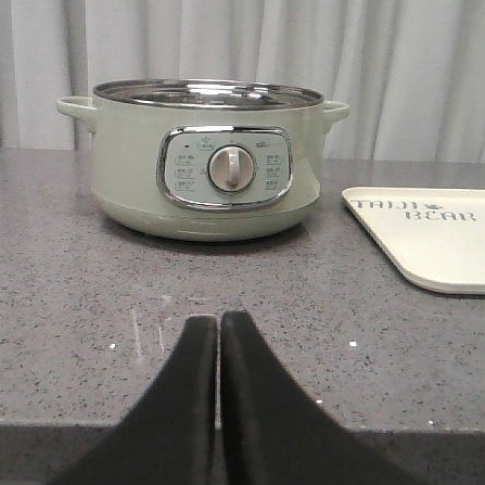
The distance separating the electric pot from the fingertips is 34 cm.
